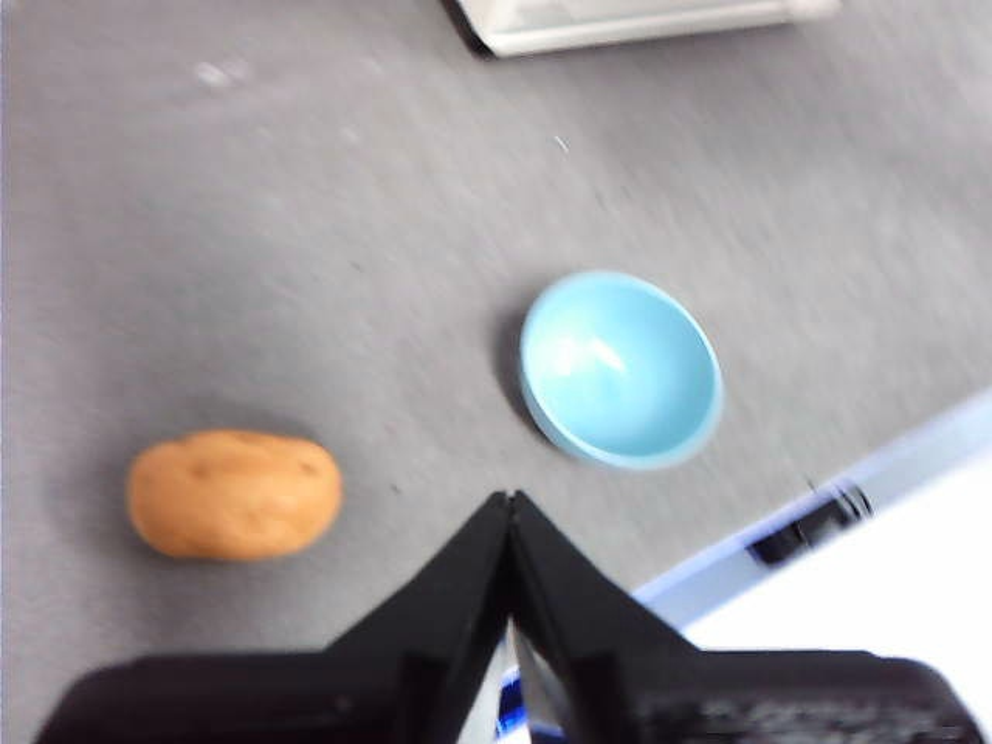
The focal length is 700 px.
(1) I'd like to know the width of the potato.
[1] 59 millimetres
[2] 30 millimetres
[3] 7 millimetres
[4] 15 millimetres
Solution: 1
